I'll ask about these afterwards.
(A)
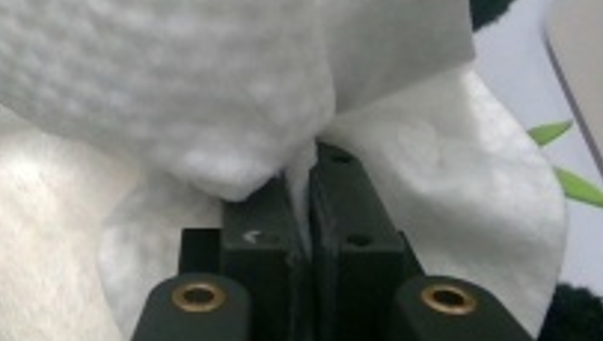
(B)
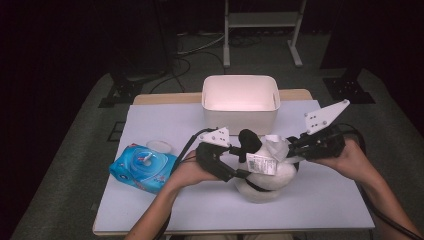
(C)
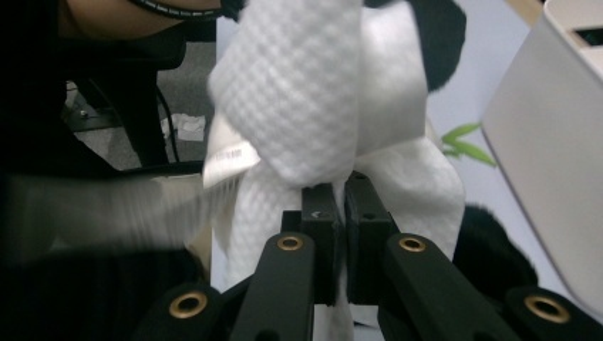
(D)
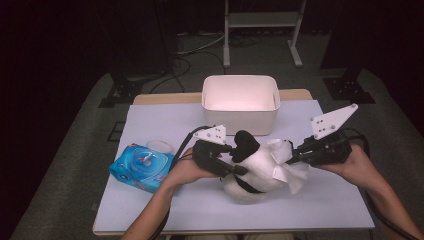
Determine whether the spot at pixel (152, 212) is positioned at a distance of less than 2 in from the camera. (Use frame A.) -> no
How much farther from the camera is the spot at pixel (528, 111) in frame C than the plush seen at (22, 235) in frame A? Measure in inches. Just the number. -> 6.8
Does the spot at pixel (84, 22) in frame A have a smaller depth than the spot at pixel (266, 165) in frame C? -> yes
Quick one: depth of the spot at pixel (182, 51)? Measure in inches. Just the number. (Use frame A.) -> 3.2
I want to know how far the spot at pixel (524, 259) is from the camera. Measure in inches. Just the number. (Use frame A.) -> 4.7
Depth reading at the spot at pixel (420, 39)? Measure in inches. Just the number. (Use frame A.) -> 4.2
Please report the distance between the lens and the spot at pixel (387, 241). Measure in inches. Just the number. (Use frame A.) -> 3.2
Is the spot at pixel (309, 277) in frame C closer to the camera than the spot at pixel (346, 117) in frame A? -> yes
